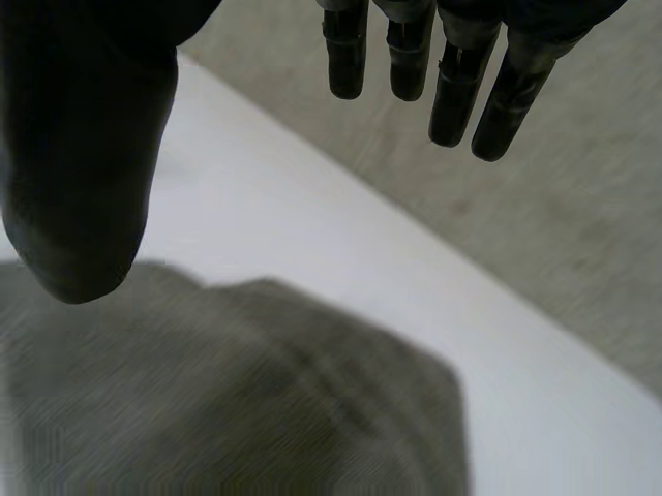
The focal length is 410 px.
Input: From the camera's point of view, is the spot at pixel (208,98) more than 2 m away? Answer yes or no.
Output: no
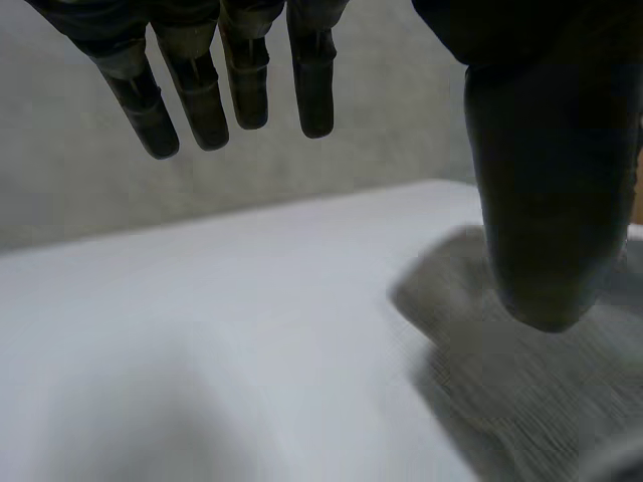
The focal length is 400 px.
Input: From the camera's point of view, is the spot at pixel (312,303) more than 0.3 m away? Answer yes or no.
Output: yes
